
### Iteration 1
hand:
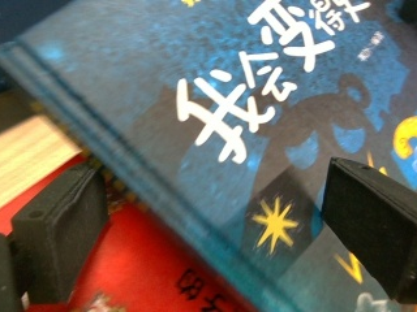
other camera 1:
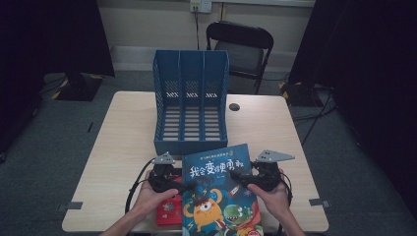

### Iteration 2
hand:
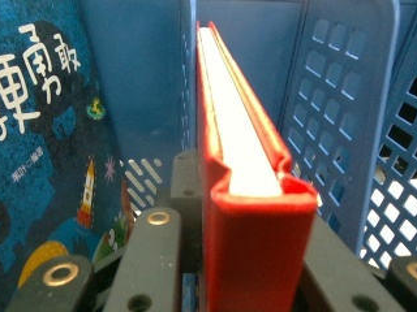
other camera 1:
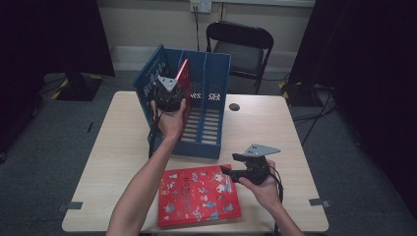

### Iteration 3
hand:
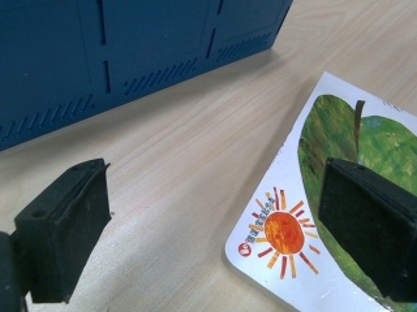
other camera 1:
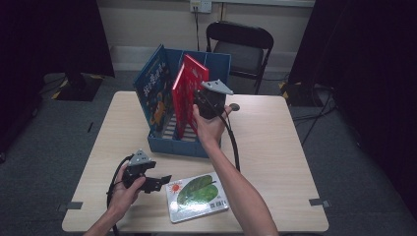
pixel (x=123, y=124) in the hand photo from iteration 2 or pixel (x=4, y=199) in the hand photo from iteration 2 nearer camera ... pixel (x=4, y=199) in the hand photo from iteration 2
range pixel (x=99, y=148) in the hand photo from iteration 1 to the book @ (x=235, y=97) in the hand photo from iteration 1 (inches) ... 2
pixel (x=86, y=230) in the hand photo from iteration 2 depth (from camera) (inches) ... 7
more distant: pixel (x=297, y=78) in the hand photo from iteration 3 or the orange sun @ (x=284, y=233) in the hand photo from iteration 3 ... pixel (x=297, y=78) in the hand photo from iteration 3
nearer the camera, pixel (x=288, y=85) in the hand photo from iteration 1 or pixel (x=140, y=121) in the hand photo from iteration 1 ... pixel (x=140, y=121) in the hand photo from iteration 1
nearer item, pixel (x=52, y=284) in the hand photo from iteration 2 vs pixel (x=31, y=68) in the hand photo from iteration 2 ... pixel (x=52, y=284) in the hand photo from iteration 2
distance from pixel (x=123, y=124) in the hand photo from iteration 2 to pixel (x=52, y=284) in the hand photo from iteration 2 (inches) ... 7
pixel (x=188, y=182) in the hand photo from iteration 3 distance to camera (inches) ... 7
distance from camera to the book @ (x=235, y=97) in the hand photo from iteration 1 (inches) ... 4
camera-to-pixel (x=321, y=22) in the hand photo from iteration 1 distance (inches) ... 5
